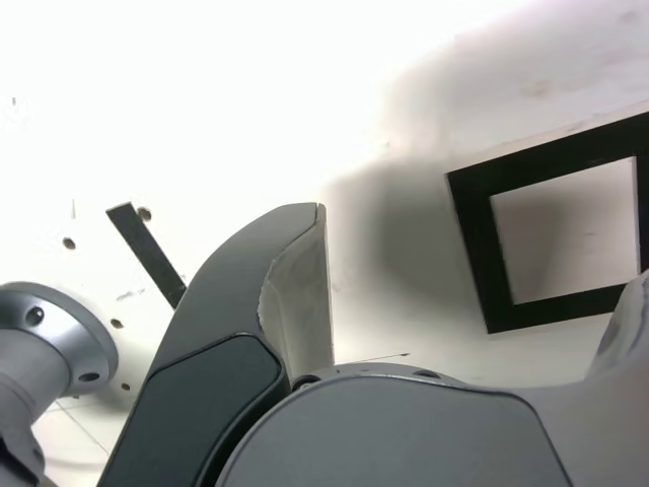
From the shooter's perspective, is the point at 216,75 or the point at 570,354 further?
the point at 570,354

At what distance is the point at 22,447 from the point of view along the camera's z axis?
0.807 ft

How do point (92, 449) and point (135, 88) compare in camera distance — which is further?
point (92, 449)

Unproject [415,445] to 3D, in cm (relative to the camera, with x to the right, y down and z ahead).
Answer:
(1.2, 2.6, 5.1)

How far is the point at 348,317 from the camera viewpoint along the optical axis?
24.7 centimetres

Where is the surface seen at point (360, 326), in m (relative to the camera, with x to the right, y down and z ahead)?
(0.025, 0.052, 0.249)

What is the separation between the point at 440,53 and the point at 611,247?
0.130 meters

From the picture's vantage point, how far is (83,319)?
10.88 inches

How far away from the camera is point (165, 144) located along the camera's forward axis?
0.208 m

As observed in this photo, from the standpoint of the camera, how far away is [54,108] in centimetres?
20.7

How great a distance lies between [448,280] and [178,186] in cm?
15.9

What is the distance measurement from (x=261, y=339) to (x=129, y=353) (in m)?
0.272

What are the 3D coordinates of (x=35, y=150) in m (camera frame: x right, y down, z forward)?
(-0.162, -0.053, 0.222)

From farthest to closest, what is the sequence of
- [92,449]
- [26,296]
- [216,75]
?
[92,449] > [26,296] > [216,75]

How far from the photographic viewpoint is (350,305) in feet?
0.796

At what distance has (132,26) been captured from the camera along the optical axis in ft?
0.594

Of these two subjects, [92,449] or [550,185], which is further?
[92,449]

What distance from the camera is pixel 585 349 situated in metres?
0.232

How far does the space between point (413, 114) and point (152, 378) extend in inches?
6.19

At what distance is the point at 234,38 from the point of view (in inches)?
6.95

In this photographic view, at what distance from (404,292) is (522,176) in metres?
0.089

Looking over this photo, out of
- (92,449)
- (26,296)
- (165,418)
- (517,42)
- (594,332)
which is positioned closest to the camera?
(165,418)

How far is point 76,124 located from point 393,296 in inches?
7.86
